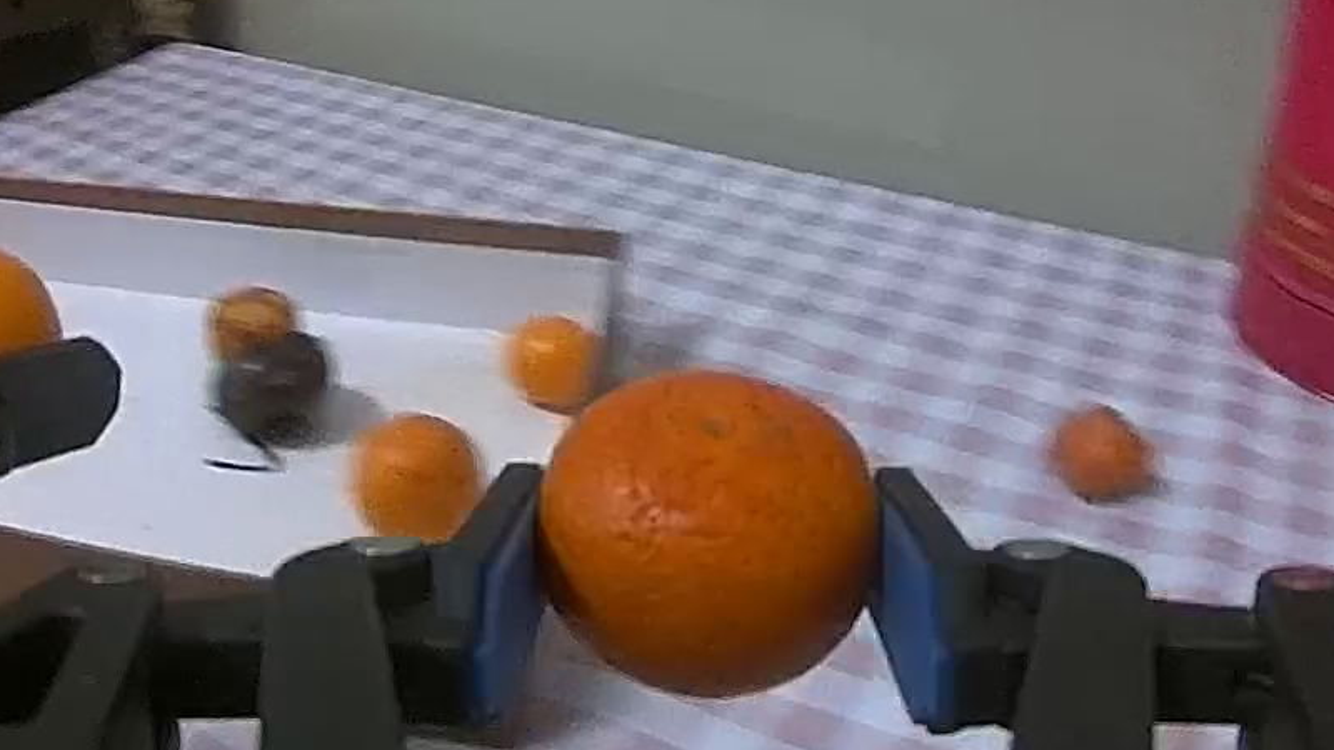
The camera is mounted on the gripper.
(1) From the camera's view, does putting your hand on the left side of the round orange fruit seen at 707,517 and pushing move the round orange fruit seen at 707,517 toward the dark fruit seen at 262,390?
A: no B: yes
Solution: A
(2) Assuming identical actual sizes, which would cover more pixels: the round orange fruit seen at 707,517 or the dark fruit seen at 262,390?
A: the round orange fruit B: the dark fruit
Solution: A
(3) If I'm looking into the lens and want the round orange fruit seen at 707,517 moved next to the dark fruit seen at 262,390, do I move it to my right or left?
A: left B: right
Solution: B
